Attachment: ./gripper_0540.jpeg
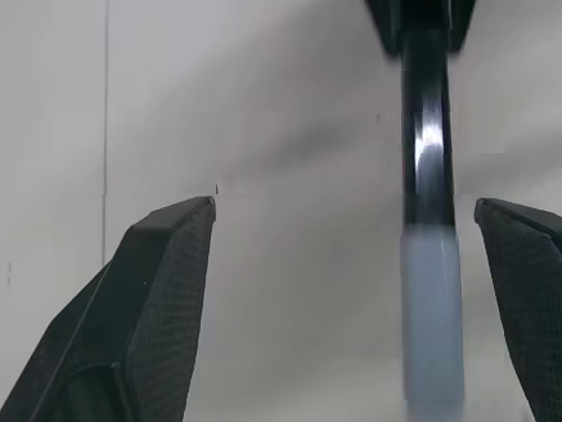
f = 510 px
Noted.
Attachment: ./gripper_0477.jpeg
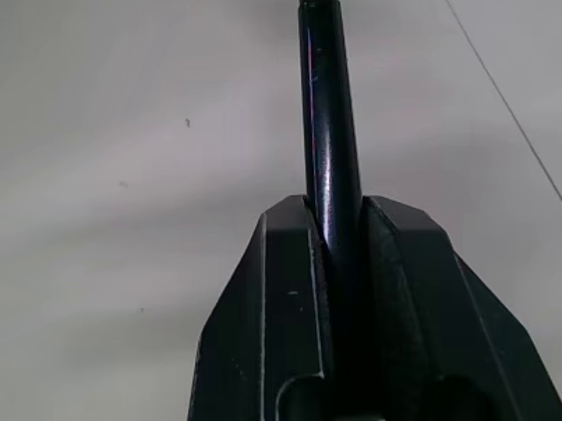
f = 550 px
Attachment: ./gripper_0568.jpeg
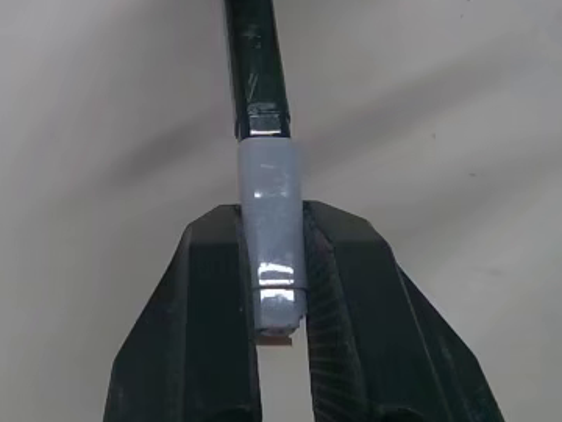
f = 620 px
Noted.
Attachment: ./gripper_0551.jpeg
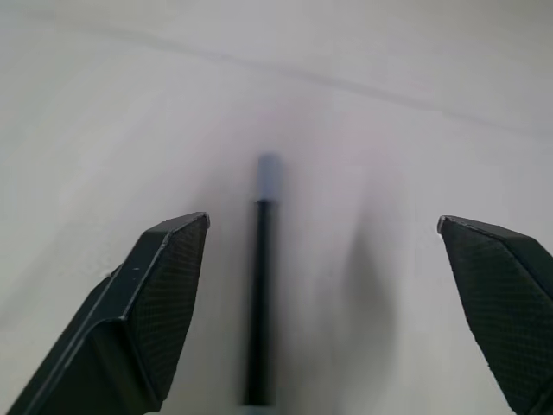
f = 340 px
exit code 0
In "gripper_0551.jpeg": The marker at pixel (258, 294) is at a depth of 12.3 cm.
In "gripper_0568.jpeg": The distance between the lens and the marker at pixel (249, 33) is 10.4 cm.
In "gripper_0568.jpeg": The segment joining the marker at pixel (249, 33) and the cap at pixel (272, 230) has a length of 3.5 cm.
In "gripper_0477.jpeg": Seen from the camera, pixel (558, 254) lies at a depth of 22.8 cm.
